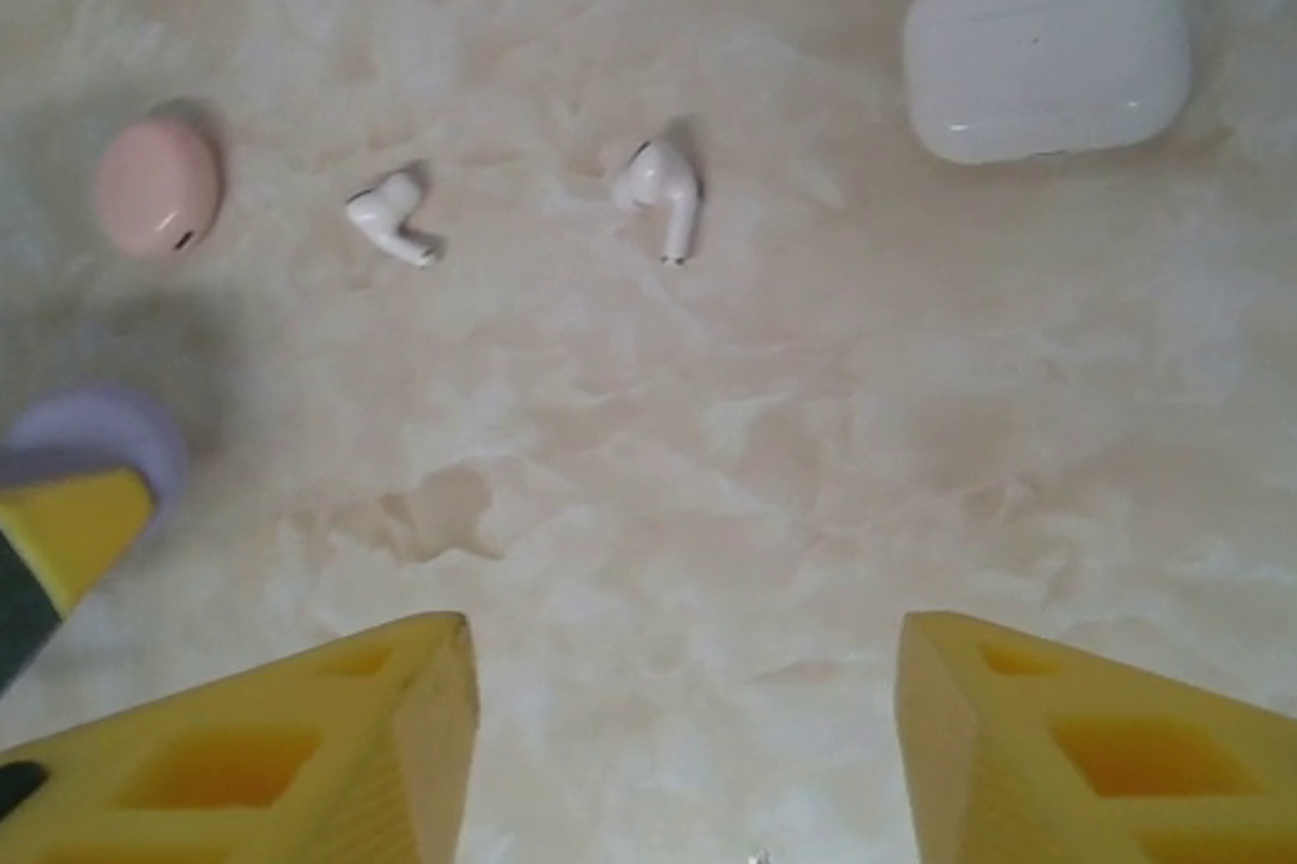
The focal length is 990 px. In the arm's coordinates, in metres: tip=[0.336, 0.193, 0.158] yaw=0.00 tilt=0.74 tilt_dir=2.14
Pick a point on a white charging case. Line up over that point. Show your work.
White charging case: pixel (1047, 51)
Going straight down, the gripper lands at: (970, 531)
Gap right in the picture ≈ 0.025 m
Gap up in the picture ≈ 0.102 m
Picture right, in the arm's axes = (cos(yaw), sin(yaw)) = (cos(0.00), sin(0.00)) = (1.000, 0.000)
Picture up, in the arm's axes = (-sin(yaw), cos(yaw)) = (0.000, 1.000)
Move = gap right × picture right + gap up × picture up = 0.025 × (1.000, 0.000) + 0.102 × (0.000, 1.000) = (0.025, 0.102) m
New position = tip + move = (0.336, 0.193) + (0.025, 0.102) = (0.361, 0.295) m
Distance to move = √(0.025² + 0.102²) = 0.105 m
Lined up before the move (within 0.02 m)? 0.105 ≥ 0.02, so no
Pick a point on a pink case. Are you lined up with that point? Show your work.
Pink case: pixel (156, 184)
Going straight down, the gripper lands at: (970, 531)
Gap right in the picture ≈ -0.253 m
Gap up in the picture ≈ 0.107 m
Picture right, in the arm's axes = (cos(yaw), sin(yaw)) = (cos(0.00), sin(0.00)) = (1.000, 0.000)
Picture up, in the arm's axes = (-sin(yaw), cos(yaw)) = (0.000, 1.000)
Move = gap right × picture right + gap up × picture up = -0.253 × (1.000, 0.000) + 0.107 × (0.000, 1.000) = (-0.253, 0.107) m
New position = tip + move = (0.336, 0.193) + (-0.253, 0.107) = (0.083, 0.300) m
Distance to move = √((-0.253)² + 0.107²) = 0.275 m
Lined up (within 0.02 m)? 0.275 ≥ 0.02, so no
